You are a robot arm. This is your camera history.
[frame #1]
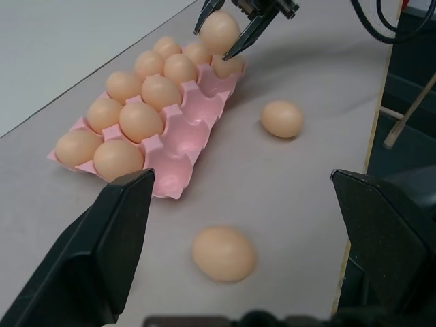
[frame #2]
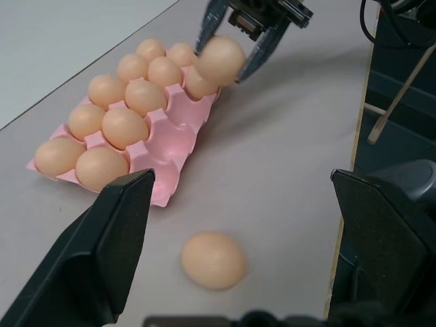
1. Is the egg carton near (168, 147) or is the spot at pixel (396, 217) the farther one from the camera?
the egg carton near (168, 147)
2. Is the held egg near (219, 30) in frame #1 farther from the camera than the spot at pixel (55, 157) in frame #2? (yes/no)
yes
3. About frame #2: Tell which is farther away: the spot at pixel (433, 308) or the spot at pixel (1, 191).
the spot at pixel (1, 191)
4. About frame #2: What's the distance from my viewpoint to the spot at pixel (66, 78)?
36.4 centimetres
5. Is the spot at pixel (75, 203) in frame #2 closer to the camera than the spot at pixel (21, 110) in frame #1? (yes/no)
yes
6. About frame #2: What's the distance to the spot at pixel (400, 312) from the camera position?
6.3 centimetres
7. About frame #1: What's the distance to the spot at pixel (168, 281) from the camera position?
20.0 centimetres
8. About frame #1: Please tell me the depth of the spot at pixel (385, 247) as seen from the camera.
7.3 centimetres
